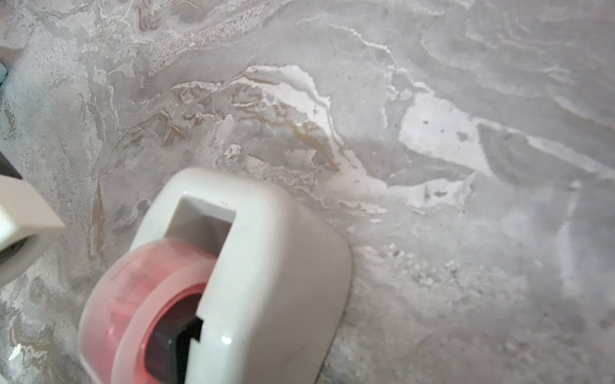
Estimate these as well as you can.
1. what is the distance from camera to point (460, 217) minus the distance to the grey tape dispenser at pixel (252, 302)
(in m) Format: JSON
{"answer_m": 0.04}
2. 0.04 m — is point (288, 328) closer than that to the camera? Format: JSON
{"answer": false}
3. What depth would a depth sensor at the camera report for point (147, 375) in m? Format: JSON
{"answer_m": 0.08}
4. i need the depth for point (325, 317)
(in m) Format: JSON
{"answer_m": 0.11}
5. Judging from the image, how far is point (511, 307) from the grey tape dispenser at pixel (252, 302) in m? Format: JSON
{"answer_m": 0.07}
